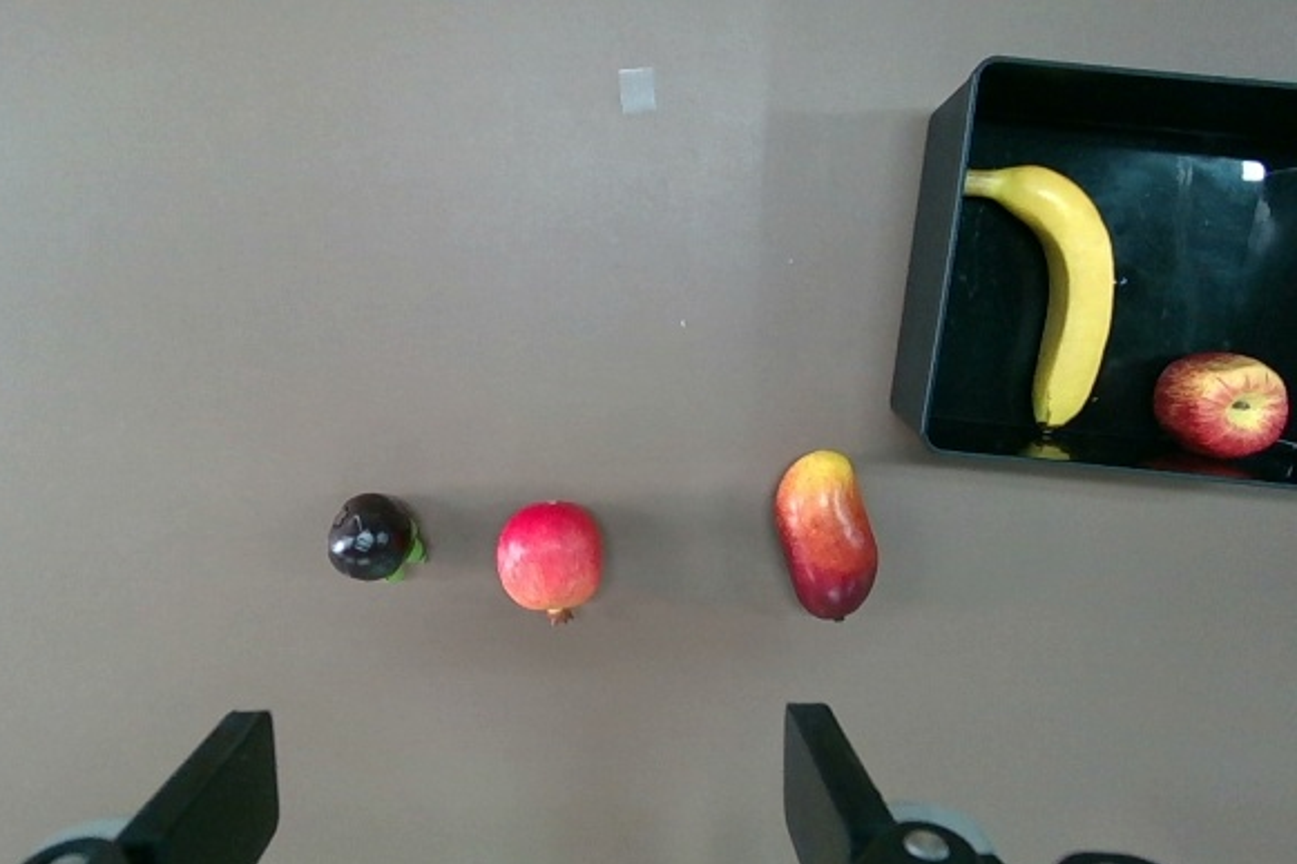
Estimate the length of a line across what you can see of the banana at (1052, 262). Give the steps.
Actual span ~ 16.0 cm
Opposite edges: (1022, 166), (1091, 387)
Span in pixels = sqrt((1091 - 1022)**2 + (387 - 166)**2) = 232 px
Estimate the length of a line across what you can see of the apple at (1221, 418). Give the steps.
Actual span ~ 6.9 cm
Opposite edges: (1221, 353), (1221, 456)
Span in pixels = 456 - 353 = 103 px
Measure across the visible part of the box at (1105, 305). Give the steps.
Actual span ~ 25.3 cm
Opposite edges: (1091, 465), (1128, 69)
Span in pixels = sqrt((1128 - 1091)**2 + (465 - 69)**2) = 398 px
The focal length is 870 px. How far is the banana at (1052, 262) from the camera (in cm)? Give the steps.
Depth = focal length * actual span / span in pixels = 870 * 16.0 / 232 = 60.0 cm
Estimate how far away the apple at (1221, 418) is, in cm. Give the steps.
Depth = focal length * actual span / span in pixels = 870 * 6.9 / 103 = 58.3 cm
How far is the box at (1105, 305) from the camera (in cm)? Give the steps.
Depth = focal length * actual span / span in pixels = 870 * 25.3 / 398 = 55.3 cm
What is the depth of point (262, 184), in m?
0.628
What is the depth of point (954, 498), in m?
0.643
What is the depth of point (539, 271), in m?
0.629
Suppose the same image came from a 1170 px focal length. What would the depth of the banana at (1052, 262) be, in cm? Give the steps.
Depth = focal length * actual span / span in pixels = 1170 * 16.0 / 232 = 80.7 cm
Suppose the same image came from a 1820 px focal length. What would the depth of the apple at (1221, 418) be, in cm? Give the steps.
Depth = focal length * actual span / span in pixels = 1820 * 6.9 / 103 = 121.9 cm
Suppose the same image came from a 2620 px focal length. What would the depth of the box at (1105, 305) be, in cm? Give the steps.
Depth = focal length * actual span / span in pixels = 2620 * 25.3 / 398 = 166.5 cm
